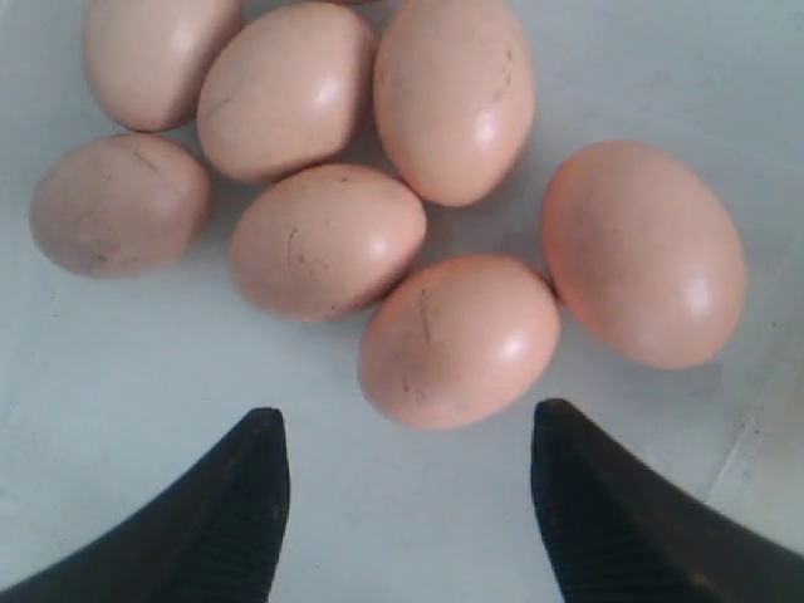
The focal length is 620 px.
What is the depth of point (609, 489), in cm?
8.3
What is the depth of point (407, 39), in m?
0.157
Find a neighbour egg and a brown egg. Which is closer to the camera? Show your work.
Neighbour egg: at (459, 342), depth ~ 14.9 cm
Brown egg: at (121, 206), depth ~ 17.5 cm
Comparison: 14.9 < 17.5
Closer to the camera: neighbour egg
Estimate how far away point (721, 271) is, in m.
0.138
